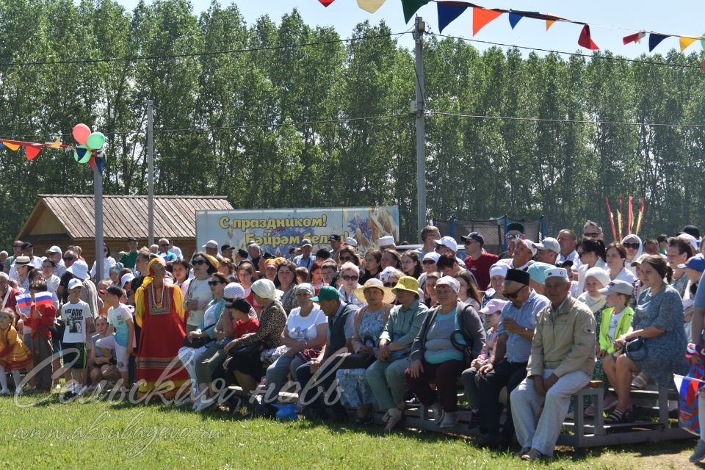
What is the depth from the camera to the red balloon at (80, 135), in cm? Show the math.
Edge pixels: (81, 123), (81, 144)
True size across the view: about 37.5 cm
Apparent size = 144 - 123 = 21 px
Focal length: about 900 px
Distance from the camera = focal length * true size / apparent size = 900 * 37.5 / 21 = 1607.1 cm
